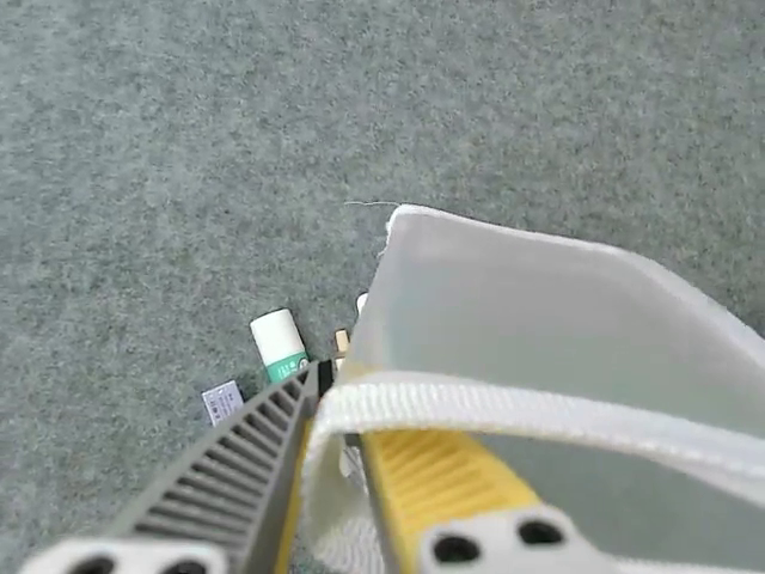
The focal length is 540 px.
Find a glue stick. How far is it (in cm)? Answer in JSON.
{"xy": [277, 344], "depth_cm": 24.3}
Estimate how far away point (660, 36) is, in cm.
35.5
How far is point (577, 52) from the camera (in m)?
0.337
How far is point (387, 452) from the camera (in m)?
0.099
